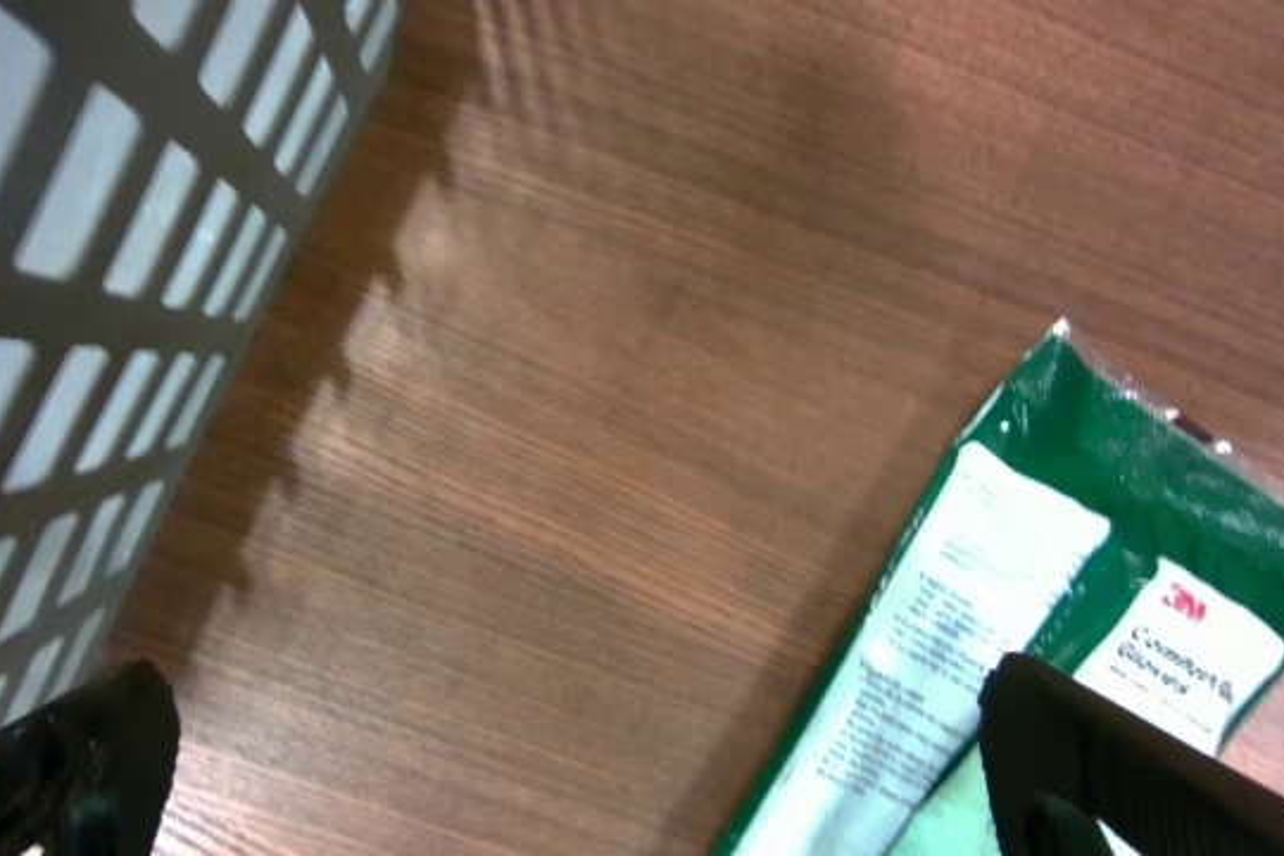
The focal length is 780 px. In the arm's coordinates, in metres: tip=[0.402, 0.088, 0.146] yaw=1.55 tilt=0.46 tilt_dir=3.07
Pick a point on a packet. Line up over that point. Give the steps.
Packet: at (1083, 502)
Where the gripper would land: (564, 536)
Offset right in the picture ≈ 0.166 m
Offset up in the picture ≈ 0.013 m
Picture right, in the arm's axes = (cos(yaw), sin(yaw)) = (cos(1.55), sin(1.55)) = (0.021, 1.000)
Picture up, in the arm's axes = (-sin(yaw), cos(yaw)) = (-1.000, 0.021)
Move = offset right * picture right + offset up * picture up = 0.166 * (0.021, 1.000) + 0.013 * (-1.000, 0.021) = (-0.010, 0.166) m
New position = tip + move = (0.402, 0.088) + (-0.010, 0.166) = (0.392, 0.254) m
Distance to move = sqrt((-0.010)^2 + 0.166^2) = 0.166 m
Lined up before moving (within 0.02 m)? 0.166 >= 0.02, so no
